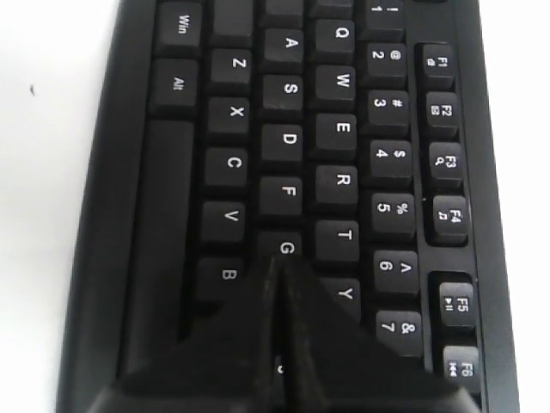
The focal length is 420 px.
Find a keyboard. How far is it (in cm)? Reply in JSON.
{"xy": [314, 129], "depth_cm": 14.9}
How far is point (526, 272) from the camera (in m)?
0.164
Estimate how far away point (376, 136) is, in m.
0.152
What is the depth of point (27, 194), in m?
0.159
